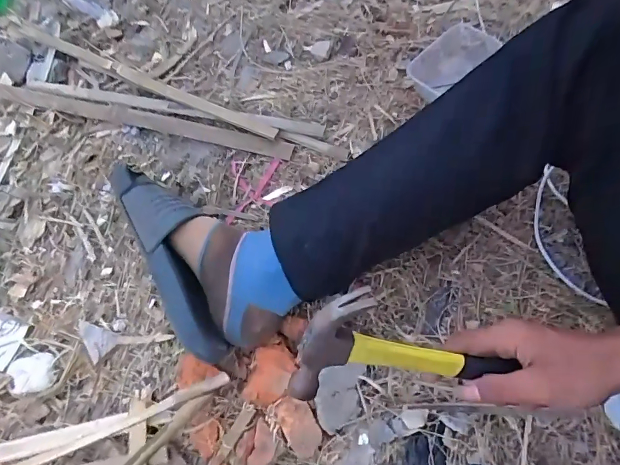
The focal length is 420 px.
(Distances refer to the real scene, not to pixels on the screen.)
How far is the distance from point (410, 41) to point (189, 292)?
470 millimetres

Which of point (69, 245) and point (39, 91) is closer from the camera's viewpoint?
point (69, 245)

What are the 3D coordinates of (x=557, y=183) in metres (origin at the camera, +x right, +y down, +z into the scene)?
(0.295, -0.059, 0.498)

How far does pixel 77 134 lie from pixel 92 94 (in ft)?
0.217

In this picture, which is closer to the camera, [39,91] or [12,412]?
[12,412]

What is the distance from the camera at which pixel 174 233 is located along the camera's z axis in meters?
0.458

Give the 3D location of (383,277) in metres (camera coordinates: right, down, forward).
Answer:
(0.085, 0.052, 0.483)

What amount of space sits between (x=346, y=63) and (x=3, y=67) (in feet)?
1.869

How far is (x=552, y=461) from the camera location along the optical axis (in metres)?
0.407

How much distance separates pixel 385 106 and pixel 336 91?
0.075m

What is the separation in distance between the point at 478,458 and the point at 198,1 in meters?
0.785

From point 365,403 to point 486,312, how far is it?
0.165 m

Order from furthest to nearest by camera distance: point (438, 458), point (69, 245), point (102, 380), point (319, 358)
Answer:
point (69, 245) > point (102, 380) > point (438, 458) > point (319, 358)

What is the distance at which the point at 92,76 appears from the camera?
70.4cm

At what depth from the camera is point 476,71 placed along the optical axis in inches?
15.76

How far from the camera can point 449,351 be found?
33.7 centimetres

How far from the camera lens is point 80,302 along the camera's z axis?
1.774ft

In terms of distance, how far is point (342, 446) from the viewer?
429 millimetres

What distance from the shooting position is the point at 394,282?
480 millimetres

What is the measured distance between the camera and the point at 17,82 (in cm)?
69.6

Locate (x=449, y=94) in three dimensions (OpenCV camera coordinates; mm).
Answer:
(138, -136, 412)

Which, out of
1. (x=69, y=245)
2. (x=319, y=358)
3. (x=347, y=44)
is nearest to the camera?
(x=319, y=358)

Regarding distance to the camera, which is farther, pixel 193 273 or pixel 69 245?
pixel 69 245
